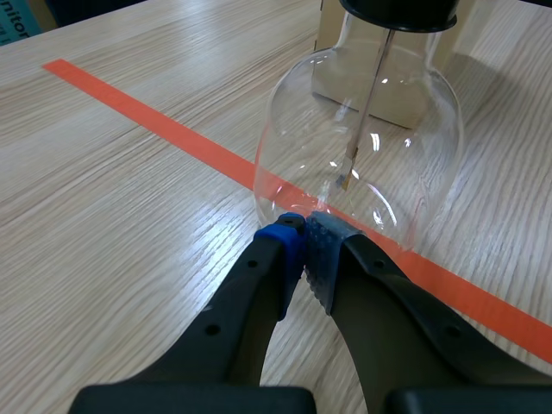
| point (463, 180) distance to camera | 234mm |
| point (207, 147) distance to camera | 236mm |
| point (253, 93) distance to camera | 285mm |
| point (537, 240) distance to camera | 203mm |
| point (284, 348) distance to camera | 151mm |
